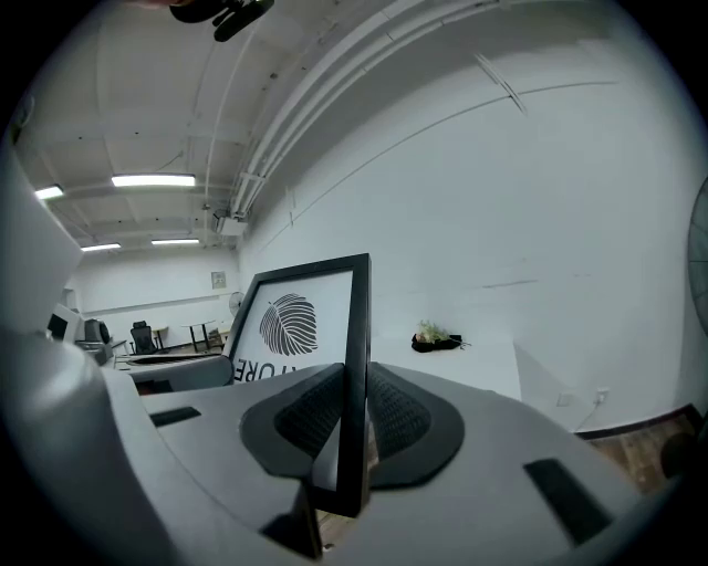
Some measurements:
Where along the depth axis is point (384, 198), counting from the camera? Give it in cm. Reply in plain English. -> Along the camera's viewing axis, point (384, 198) is 116 cm out.
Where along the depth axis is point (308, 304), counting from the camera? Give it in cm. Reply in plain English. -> Along the camera's viewing axis, point (308, 304) is 14 cm out.
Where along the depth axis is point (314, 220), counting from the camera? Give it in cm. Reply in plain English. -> Along the camera's viewing axis, point (314, 220) is 180 cm out.
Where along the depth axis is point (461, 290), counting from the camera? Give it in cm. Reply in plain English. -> Along the camera's viewing axis, point (461, 290) is 87 cm out.
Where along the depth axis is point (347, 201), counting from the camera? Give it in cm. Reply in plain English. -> Along the camera's viewing axis, point (347, 201) is 142 cm out.
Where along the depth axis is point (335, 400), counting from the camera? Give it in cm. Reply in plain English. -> Along the camera's viewing axis, point (335, 400) is 9 cm out.
